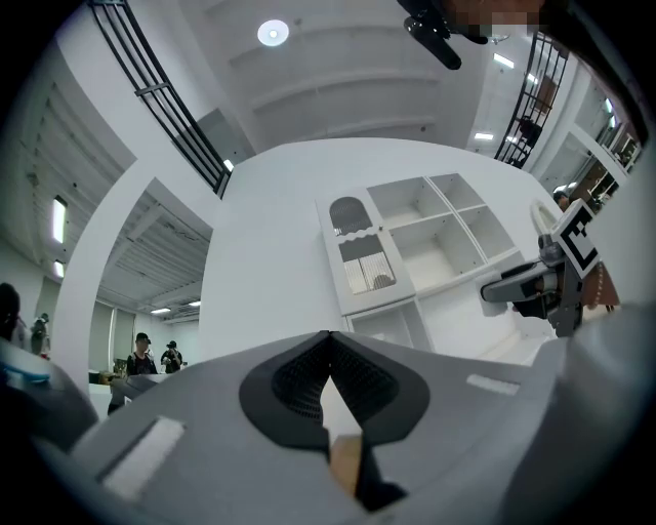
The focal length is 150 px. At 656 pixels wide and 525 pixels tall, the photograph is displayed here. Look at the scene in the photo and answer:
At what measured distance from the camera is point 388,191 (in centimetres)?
85.3

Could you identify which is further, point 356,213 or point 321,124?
point 321,124

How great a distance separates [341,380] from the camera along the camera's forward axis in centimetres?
9.1

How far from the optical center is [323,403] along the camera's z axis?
587 millimetres

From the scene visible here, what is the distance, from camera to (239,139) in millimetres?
2349

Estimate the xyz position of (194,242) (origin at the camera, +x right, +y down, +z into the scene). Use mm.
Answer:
(-1795, -241, 1639)

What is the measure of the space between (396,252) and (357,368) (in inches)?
23.26

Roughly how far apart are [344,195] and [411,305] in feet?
2.069

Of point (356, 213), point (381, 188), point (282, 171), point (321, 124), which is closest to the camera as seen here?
point (356, 213)

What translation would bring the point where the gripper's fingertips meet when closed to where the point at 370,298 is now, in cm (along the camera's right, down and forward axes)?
(13.8, 8.6, 43.5)

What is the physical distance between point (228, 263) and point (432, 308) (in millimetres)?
1380

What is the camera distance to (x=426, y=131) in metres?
3.405

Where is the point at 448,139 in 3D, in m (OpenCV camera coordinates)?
(3.655, -3.755, 3.333)

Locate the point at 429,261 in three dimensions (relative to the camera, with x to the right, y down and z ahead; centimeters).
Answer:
(57.2, 0.7, 79.9)

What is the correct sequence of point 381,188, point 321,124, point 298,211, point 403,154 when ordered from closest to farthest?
point 381,188, point 298,211, point 403,154, point 321,124

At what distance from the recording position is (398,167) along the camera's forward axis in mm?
1146

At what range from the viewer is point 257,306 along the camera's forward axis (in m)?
0.858

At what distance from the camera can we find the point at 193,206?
1077 mm

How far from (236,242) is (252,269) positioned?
345mm

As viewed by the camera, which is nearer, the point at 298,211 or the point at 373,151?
the point at 298,211

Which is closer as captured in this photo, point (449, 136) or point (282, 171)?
point (282, 171)

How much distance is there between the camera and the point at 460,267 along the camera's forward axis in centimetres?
68.5

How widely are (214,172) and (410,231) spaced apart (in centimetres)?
236.7

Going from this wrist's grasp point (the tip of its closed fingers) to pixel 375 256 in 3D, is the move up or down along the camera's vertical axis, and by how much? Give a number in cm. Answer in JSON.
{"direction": "up", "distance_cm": 6.9}

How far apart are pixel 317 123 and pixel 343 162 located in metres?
3.204

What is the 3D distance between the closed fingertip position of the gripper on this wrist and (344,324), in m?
0.470

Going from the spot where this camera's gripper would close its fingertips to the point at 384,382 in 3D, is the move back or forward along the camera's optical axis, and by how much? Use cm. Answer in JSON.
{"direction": "back", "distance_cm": 5.0}
